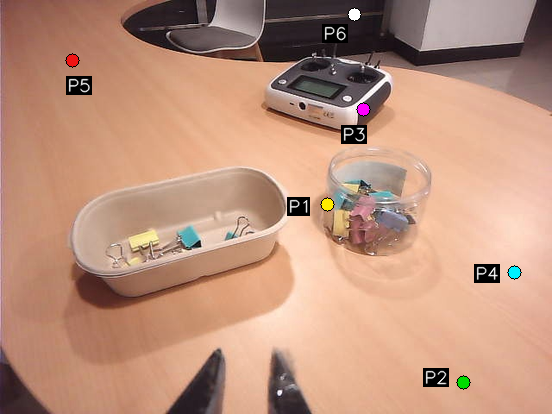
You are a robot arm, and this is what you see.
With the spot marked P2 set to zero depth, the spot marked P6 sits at 302.9 cm.
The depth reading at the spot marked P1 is 38.9 cm.
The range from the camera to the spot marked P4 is 36.0 cm.
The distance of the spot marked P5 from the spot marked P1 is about 75.1 cm.
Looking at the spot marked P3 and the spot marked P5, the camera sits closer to the spot marked P3.
